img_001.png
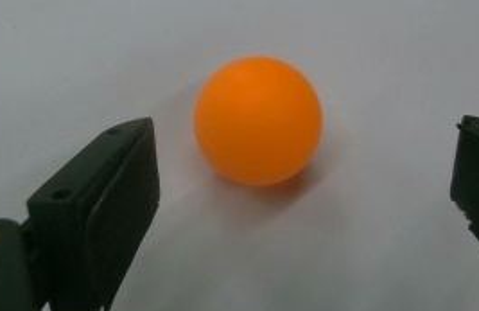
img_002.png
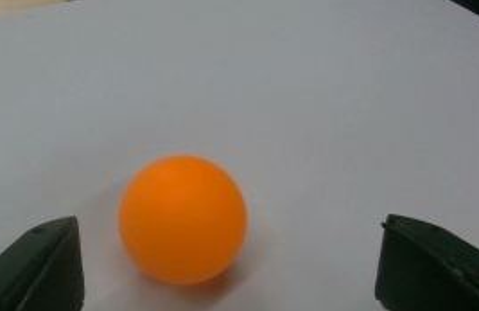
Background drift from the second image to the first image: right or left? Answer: right
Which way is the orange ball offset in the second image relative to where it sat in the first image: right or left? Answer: left
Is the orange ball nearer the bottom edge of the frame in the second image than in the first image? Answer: yes
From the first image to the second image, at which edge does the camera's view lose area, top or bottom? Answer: bottom
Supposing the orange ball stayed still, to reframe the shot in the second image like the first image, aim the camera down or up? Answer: down
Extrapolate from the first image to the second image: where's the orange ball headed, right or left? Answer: left
